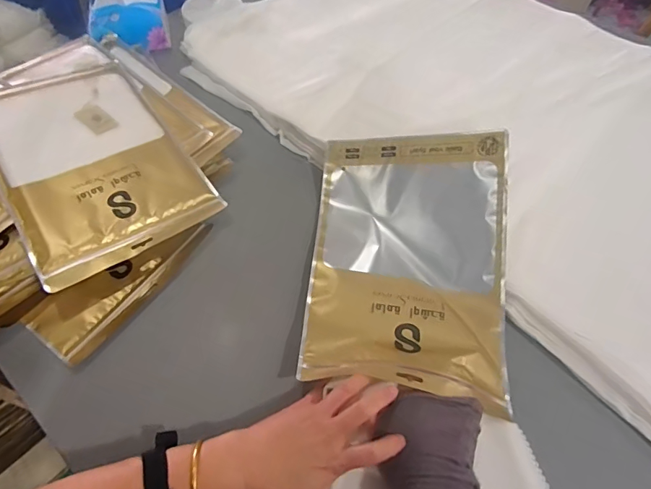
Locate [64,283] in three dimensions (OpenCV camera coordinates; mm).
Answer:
(-315, 46, 503)

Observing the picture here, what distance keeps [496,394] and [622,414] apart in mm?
133

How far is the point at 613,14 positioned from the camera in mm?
2056

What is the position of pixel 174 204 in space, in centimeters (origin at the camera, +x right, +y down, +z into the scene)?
(-20.9, -5.5, 58.4)

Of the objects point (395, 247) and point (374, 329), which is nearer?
point (374, 329)

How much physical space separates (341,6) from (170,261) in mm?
635

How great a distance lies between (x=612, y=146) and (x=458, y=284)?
1.167ft

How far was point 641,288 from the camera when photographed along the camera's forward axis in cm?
56.1

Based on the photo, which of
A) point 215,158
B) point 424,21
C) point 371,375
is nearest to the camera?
point 371,375

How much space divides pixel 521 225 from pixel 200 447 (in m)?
0.49

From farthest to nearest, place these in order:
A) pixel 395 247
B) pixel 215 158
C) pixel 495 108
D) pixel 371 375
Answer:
1. pixel 495 108
2. pixel 215 158
3. pixel 395 247
4. pixel 371 375

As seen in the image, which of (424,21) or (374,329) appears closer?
(374,329)

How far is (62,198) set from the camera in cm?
54.1

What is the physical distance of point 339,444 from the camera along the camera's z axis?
41.1 centimetres

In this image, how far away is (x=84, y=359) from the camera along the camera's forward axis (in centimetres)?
49.4

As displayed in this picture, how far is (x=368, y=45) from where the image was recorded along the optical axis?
2.678 feet

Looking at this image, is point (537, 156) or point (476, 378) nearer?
point (476, 378)

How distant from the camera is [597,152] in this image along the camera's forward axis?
68.6 cm

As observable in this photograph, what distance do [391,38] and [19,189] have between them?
681mm

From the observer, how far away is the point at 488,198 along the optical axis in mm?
561

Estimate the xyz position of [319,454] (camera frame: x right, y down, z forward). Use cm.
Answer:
(-0.7, 19.6, 41.1)

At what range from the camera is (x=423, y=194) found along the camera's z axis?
1.967 ft

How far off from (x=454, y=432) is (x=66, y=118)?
649 mm
